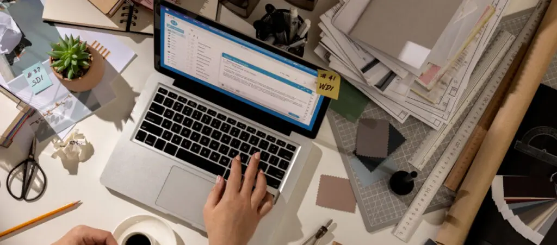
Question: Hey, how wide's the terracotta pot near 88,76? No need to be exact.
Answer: about 80 mm

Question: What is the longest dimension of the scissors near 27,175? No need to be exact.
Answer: about 115 mm

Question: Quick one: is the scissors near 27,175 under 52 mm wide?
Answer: nope

